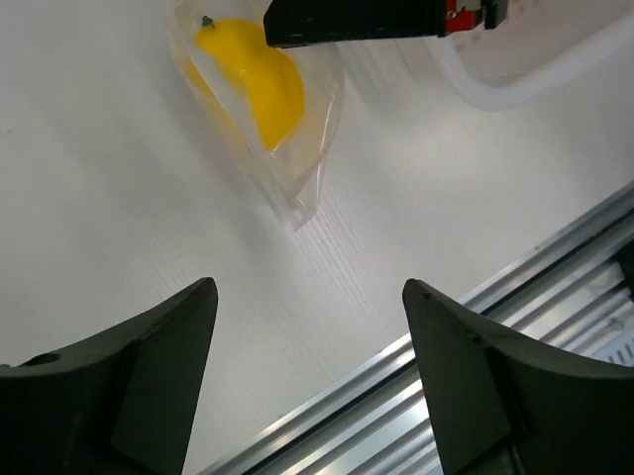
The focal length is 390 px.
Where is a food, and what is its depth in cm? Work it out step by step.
Position in the image: (256, 68)
Opposite edges: (222, 20), (295, 129)
Size in pixels = √((295 - 222)² + (129 - 20)²) = 131 px
True size ≈ 7.6 cm
Distance = focal length · true size / size in pixels = 390 · 7.6 / 131 = 22.6 cm
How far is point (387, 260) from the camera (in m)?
0.332
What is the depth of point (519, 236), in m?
0.354
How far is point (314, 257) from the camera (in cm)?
31.9
